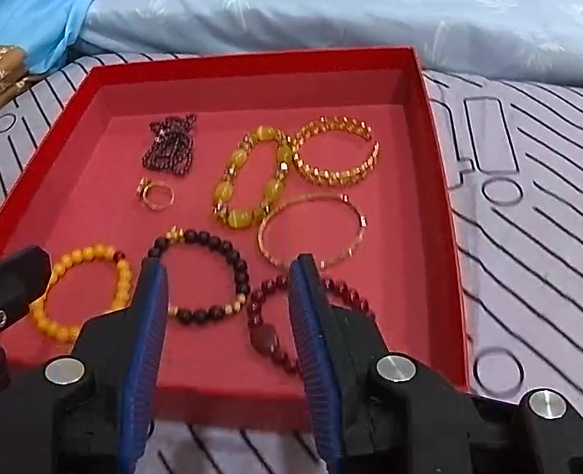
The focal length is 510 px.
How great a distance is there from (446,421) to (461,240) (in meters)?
0.21

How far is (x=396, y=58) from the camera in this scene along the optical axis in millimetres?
322

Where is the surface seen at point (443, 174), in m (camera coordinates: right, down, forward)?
(0.074, -0.028, 0.239)

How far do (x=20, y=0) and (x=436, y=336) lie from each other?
502mm

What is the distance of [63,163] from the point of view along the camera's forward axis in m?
0.32

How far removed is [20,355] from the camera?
0.24m

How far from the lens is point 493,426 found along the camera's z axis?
0.08 m

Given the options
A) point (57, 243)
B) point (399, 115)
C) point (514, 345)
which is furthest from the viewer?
point (399, 115)

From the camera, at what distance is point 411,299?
0.829 ft

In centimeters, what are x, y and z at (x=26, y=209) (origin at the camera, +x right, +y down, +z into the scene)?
(-15.8, -1.2, 27.7)

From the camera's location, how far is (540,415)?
0.237 feet

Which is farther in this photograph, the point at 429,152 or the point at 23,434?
the point at 429,152

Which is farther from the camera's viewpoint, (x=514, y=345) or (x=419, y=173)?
(x=419, y=173)

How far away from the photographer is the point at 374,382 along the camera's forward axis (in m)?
0.08

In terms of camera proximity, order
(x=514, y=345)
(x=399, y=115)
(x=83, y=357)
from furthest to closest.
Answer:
(x=399, y=115)
(x=514, y=345)
(x=83, y=357)

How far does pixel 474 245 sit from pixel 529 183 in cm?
6.4

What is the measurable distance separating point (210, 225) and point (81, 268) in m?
0.08

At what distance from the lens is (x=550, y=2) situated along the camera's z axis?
371mm

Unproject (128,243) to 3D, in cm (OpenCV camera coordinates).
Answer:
(-9.7, 0.6, 29.5)

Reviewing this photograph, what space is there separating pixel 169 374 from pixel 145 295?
0.478 ft

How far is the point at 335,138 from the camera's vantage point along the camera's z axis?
1.104 feet

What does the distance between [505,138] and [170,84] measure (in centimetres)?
24.1
